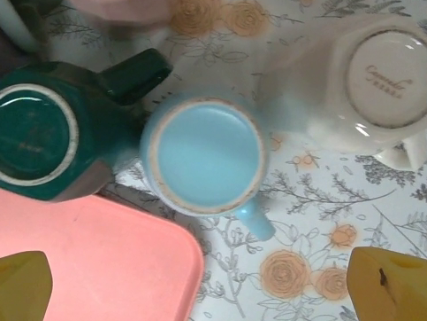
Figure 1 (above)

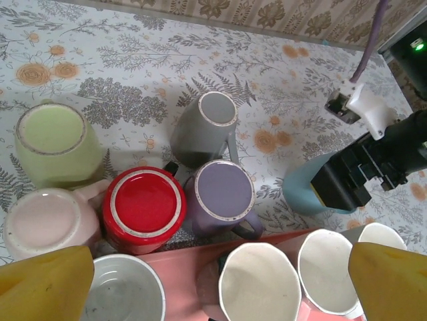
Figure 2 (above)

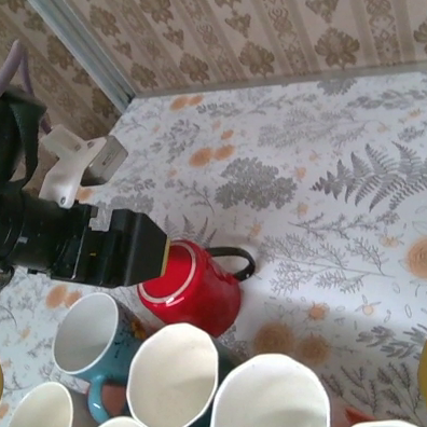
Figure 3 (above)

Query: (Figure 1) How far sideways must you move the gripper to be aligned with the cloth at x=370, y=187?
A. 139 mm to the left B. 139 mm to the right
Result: B
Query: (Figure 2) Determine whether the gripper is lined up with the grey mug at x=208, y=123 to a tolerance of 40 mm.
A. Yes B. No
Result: A
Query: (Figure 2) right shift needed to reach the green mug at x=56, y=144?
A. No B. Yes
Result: A
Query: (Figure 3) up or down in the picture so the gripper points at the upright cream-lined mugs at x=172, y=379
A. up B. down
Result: B
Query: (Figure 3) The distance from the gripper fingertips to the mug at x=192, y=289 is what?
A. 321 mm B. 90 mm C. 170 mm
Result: A
